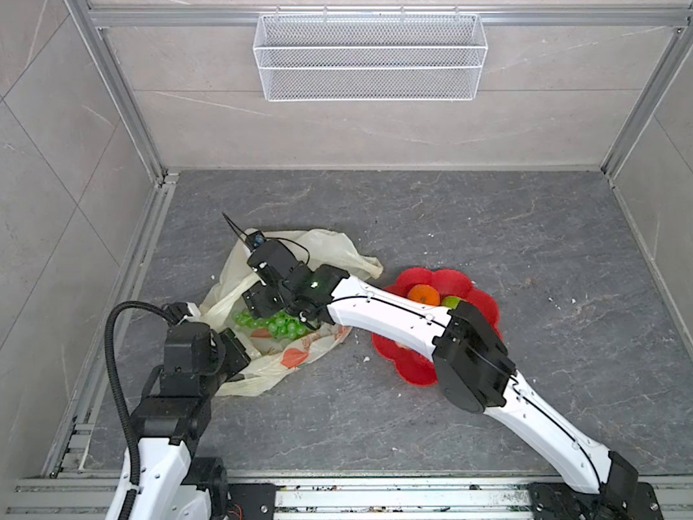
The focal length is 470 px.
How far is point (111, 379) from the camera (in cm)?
56.8
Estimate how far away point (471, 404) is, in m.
0.622
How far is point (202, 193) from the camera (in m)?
1.183
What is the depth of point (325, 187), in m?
1.198
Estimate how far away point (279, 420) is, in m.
0.841
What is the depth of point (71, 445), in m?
0.837
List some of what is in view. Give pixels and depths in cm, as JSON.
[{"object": "aluminium frame rail", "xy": [165, 180], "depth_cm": 123.9}]
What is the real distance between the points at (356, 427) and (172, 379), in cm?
35.8
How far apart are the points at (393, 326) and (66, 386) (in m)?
0.686
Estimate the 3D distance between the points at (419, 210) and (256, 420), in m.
0.583
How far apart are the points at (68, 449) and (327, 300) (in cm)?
56.9
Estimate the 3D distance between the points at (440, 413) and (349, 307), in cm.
32.4
